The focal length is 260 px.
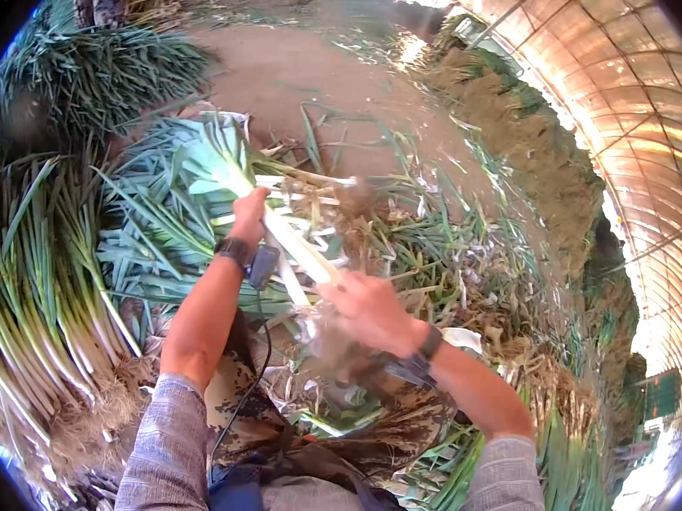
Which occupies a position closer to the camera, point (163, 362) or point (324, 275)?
point (163, 362)

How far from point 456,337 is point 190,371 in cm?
78.7

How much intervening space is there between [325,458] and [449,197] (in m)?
1.66

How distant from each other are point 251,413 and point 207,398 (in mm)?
91

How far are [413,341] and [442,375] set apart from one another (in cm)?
7.2

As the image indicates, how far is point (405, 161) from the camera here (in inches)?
61.66

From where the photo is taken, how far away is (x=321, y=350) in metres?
0.89

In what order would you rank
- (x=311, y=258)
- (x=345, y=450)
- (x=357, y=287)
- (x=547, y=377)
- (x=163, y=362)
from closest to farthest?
(x=163, y=362) → (x=357, y=287) → (x=311, y=258) → (x=345, y=450) → (x=547, y=377)

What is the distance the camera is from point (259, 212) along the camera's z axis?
0.44 meters

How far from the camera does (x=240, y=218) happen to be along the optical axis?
41.4 centimetres

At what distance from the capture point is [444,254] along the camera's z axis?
1343 millimetres

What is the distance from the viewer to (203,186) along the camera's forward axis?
585mm

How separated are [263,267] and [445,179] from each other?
1.61 meters

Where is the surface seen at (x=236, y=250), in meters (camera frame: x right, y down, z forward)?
(-0.159, -0.008, 0.378)

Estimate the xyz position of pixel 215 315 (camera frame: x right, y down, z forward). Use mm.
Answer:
(-168, 79, 313)

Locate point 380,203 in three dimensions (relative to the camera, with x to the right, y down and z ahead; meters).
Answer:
(0.200, -0.268, 1.315)

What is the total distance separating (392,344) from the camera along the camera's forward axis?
0.33m

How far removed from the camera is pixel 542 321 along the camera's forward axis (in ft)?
5.32

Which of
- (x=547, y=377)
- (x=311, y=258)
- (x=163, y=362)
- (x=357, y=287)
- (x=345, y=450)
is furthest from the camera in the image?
(x=547, y=377)

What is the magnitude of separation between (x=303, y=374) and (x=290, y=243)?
0.60 m

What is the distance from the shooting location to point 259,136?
112.2 centimetres

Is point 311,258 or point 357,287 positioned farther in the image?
point 311,258
